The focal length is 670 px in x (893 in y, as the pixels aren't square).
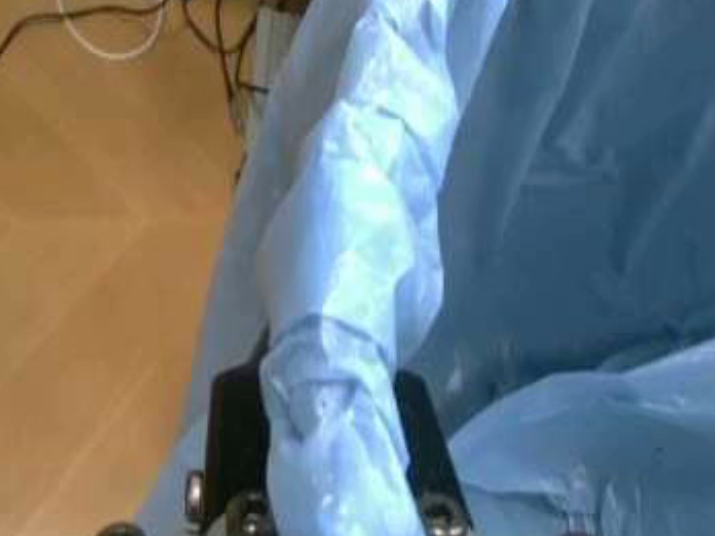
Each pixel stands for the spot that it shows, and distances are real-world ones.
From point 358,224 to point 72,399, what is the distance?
859mm

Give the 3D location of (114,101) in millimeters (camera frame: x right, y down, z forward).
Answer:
(-409, -211, 1092)

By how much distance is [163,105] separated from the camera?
44.06 inches

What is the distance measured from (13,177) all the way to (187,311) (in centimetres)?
32.0

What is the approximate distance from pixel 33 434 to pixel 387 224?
33.60 inches

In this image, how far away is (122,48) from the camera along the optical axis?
3.752 feet

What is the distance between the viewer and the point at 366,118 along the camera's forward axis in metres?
0.128

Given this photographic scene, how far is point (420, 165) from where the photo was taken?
13.1 centimetres

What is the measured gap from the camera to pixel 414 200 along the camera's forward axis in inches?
5.05

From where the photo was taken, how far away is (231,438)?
115 mm

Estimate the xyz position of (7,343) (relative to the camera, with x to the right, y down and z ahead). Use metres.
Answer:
(-0.492, 0.077, 0.872)

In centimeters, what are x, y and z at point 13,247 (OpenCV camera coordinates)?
(-51.1, -2.6, 93.3)

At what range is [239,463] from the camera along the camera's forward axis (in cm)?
11.0

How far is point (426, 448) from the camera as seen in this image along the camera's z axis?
116 millimetres

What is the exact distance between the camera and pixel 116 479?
2.768ft
